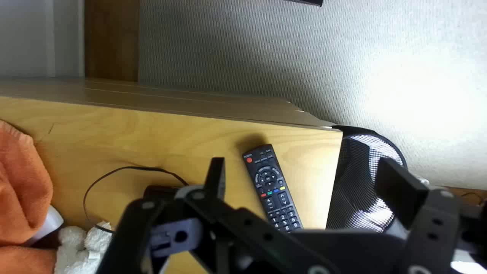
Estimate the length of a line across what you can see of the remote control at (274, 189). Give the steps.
True size ~ 4.9 cm
Edge pixels: (258, 195), (286, 185)
Apparent size = sqrt((286 - 258)**2 + (195 - 185)**2) = 30 px
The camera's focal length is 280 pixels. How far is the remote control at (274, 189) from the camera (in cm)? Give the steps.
Distance = focal length * true size / apparent size = 280 * 4.9 / 30 = 45.7 cm
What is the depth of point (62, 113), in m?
0.44
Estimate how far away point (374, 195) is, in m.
0.83
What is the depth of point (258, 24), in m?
1.11
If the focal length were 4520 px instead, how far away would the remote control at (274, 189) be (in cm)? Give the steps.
Distance = focal length * true size / apparent size = 4520 * 4.9 / 30 = 738.3 cm
